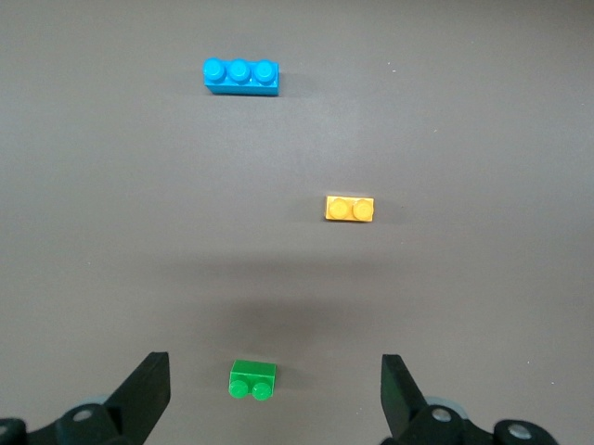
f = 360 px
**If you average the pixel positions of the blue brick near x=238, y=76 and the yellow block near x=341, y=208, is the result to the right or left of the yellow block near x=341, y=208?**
Left

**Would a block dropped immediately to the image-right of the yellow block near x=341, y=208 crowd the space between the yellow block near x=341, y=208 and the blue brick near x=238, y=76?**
No

